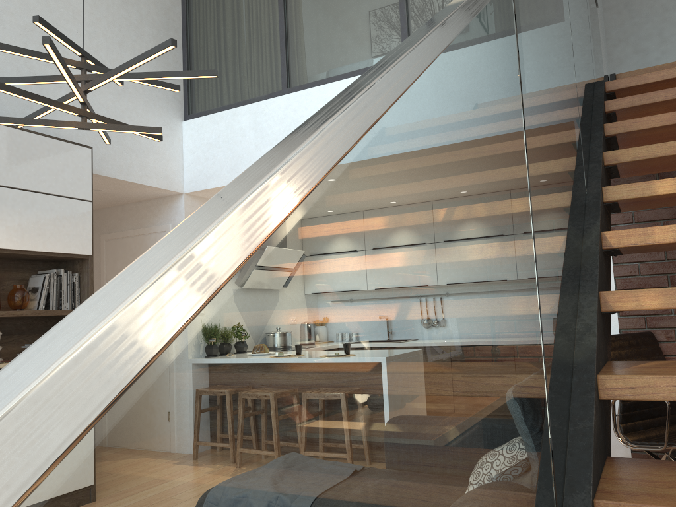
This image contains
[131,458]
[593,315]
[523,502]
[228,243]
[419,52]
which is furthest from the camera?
[593,315]

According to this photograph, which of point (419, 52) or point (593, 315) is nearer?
point (419, 52)

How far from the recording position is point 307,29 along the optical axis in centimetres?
505

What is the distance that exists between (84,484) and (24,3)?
4995 mm

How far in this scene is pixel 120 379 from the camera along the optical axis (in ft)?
0.64

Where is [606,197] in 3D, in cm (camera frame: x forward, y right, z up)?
(192, 88, 18)

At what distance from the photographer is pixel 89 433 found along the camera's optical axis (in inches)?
7.5

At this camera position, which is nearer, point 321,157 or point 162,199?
point 321,157

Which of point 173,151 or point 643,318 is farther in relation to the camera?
point 173,151

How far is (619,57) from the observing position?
7.60 metres

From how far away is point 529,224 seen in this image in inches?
36.7

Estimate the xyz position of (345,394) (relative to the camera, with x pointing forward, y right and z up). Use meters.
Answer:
(0.34, 0.00, -0.08)

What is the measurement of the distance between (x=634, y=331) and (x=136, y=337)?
3.99 m

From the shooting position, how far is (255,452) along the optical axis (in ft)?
0.87

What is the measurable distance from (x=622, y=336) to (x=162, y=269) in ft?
12.2

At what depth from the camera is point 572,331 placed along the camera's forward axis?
1.27m

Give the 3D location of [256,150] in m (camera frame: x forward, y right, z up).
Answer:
(5.17, -0.72, 0.91)

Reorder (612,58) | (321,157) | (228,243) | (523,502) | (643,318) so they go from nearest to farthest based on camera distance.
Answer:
(228,243)
(321,157)
(523,502)
(643,318)
(612,58)

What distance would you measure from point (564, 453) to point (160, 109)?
508 cm

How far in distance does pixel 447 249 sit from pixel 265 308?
29 cm

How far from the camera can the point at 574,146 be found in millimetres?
1695

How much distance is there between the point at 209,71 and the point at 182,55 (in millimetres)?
3653

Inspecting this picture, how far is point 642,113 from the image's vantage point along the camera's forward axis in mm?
2679
